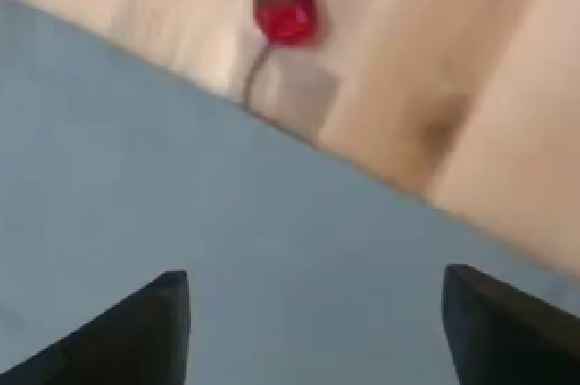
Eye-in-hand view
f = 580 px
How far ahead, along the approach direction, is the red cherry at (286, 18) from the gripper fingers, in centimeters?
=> Approximately 9.8 cm
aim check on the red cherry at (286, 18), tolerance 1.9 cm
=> No
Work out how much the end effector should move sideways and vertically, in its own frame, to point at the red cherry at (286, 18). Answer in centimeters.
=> Left 0.2 cm, up 4.5 cm
